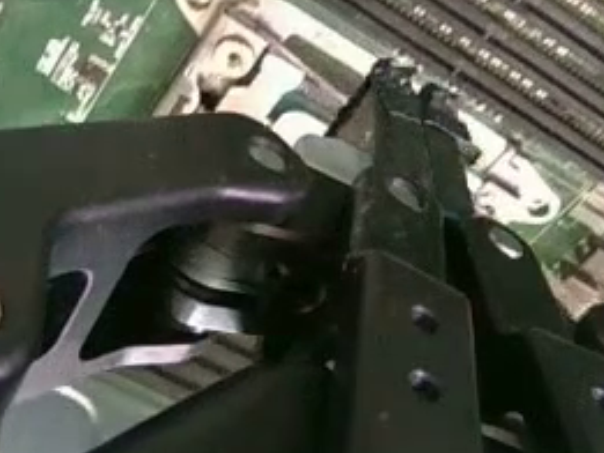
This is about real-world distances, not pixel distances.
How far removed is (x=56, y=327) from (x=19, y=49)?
0.13 metres

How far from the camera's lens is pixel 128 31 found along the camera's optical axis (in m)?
0.20

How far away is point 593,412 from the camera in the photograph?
89 mm

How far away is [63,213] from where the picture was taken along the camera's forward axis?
0.09 m

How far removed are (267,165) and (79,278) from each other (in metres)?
0.03

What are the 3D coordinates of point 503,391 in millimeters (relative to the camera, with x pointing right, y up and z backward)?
(22, -18, -100)

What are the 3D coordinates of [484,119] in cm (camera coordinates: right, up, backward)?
(4.1, 2.4, -20.4)

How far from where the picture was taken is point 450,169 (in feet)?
0.45

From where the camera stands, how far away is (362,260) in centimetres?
9.8

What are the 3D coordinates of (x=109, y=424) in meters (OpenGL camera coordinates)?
(-0.053, -0.054, -0.258)

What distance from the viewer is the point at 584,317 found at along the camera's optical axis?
116 millimetres

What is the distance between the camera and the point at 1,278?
0.248ft

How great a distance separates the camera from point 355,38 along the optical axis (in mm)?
195

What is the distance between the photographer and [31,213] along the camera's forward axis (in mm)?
84

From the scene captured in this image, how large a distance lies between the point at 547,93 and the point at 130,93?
0.303 feet

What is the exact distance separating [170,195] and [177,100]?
109 mm
